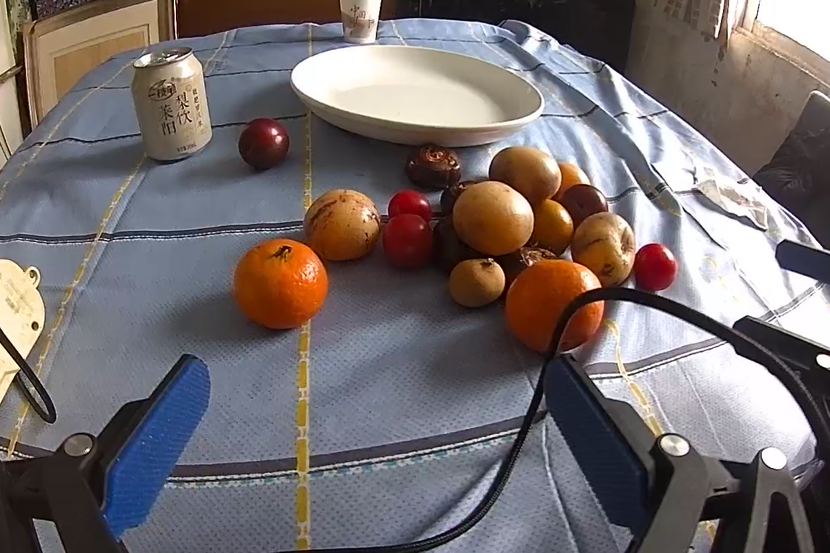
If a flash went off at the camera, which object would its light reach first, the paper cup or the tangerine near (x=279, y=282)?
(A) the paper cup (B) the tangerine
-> (B) the tangerine
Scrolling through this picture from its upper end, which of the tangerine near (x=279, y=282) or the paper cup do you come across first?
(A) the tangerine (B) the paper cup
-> (B) the paper cup
